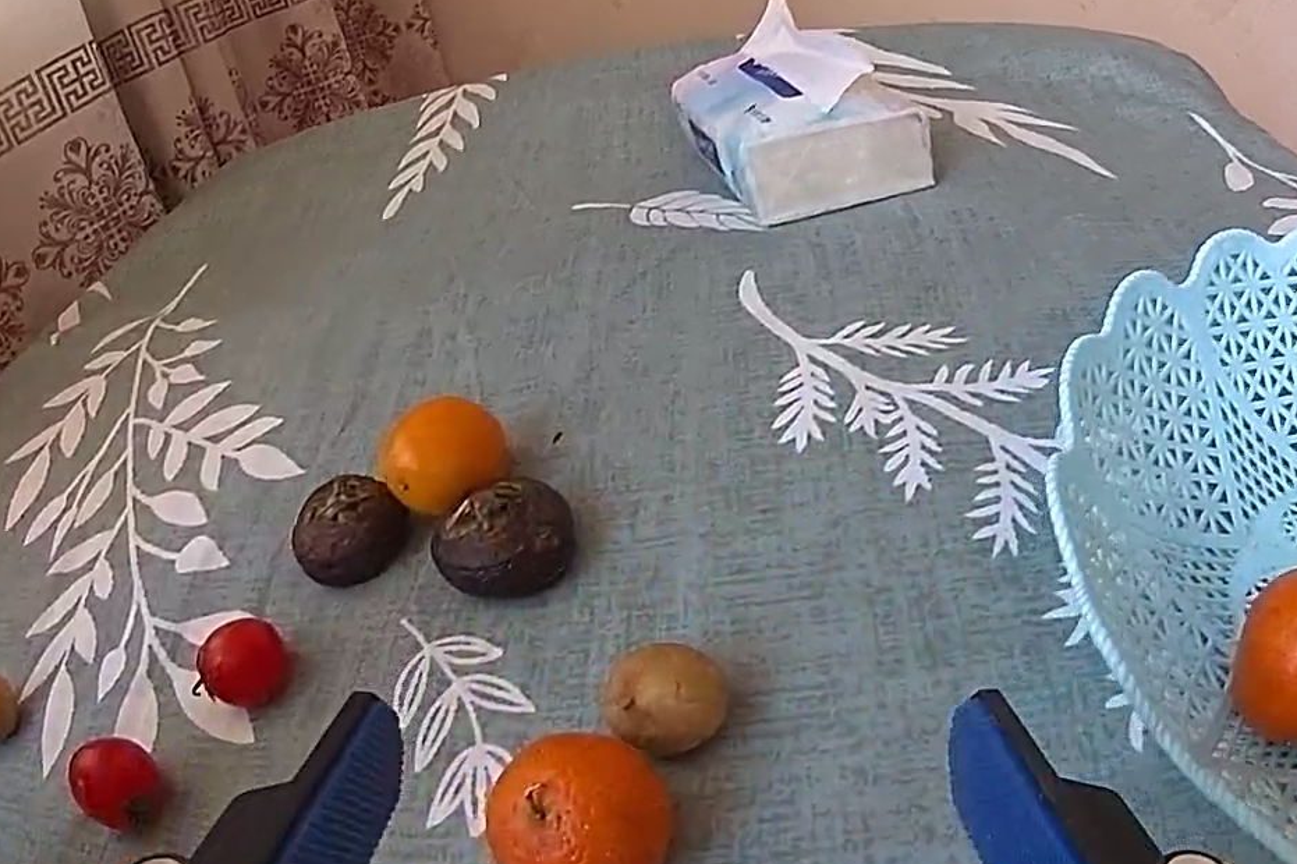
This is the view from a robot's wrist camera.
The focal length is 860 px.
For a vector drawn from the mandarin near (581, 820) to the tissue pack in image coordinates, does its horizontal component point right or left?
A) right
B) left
A
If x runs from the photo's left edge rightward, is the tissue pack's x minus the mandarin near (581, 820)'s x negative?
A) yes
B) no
B
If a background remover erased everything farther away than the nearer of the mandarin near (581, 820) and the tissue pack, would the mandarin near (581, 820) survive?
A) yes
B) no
A
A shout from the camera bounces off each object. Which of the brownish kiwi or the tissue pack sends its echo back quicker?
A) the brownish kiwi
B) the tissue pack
A
